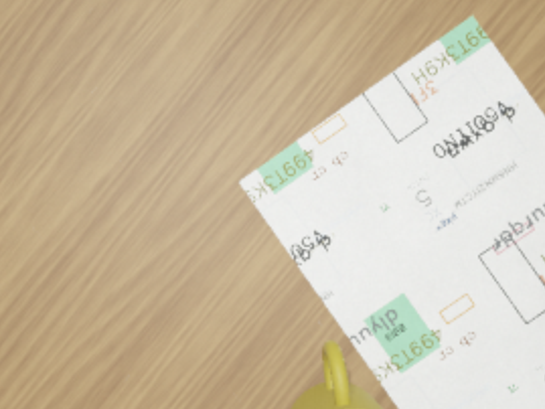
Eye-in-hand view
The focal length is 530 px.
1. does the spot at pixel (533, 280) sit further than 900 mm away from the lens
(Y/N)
N
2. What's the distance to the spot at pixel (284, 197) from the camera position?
407 mm.
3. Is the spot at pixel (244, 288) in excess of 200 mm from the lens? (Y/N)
Y
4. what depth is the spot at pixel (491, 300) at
About 398 mm.
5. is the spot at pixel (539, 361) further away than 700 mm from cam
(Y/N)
N
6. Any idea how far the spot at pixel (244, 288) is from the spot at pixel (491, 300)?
183 mm
